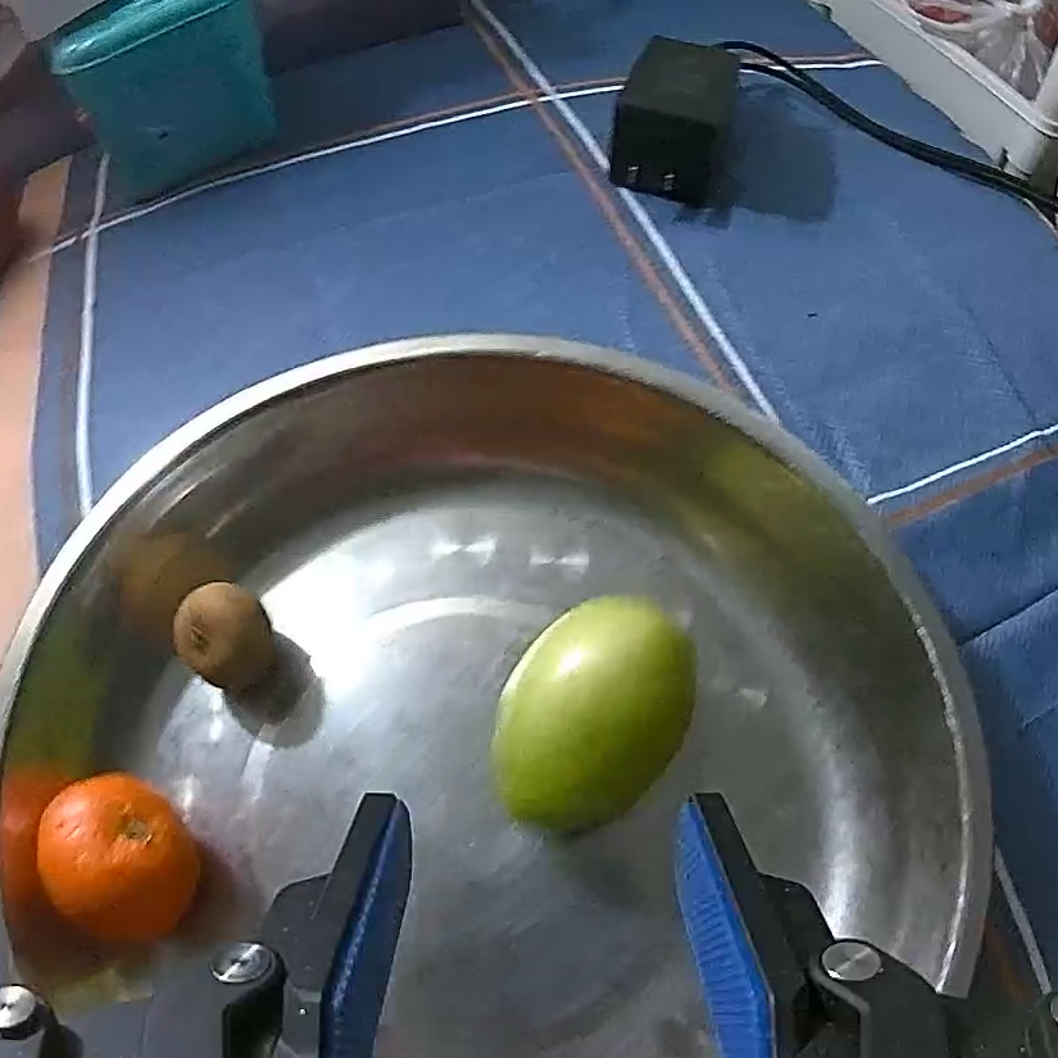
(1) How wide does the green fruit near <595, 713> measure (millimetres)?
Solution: Something like 40 millimetres.
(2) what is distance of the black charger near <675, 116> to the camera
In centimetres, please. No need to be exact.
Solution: Depth: 22 centimetres.
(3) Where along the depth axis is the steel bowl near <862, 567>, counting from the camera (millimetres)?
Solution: That's 174 millimetres.
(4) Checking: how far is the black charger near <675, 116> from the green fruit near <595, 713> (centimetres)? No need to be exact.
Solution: Best guess: 20 centimetres.
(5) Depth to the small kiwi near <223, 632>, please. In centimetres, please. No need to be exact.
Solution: Maybe 18 centimetres.
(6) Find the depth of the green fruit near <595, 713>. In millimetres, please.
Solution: The camera is 160 millimetres from the green fruit near <595, 713>.
